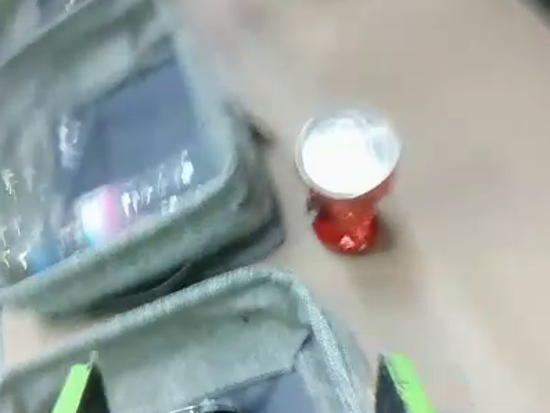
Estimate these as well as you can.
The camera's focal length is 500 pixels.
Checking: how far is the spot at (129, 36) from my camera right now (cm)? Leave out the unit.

49.6

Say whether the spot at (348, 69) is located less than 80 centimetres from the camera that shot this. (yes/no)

Yes

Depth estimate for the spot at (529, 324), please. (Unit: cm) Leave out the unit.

29.9

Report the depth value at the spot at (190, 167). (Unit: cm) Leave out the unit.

42.4

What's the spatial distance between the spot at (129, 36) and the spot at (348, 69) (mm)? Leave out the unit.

232

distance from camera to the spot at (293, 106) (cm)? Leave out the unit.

44.2

